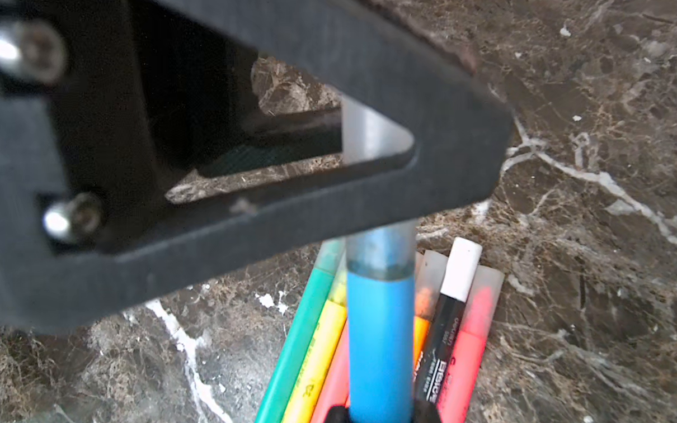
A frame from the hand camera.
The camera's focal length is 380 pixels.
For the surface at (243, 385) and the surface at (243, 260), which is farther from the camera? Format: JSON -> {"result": "surface at (243, 385)"}
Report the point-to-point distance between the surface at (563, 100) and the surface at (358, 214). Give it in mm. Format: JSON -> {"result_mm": 215}
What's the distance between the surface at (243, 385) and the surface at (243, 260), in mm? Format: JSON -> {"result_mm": 212}
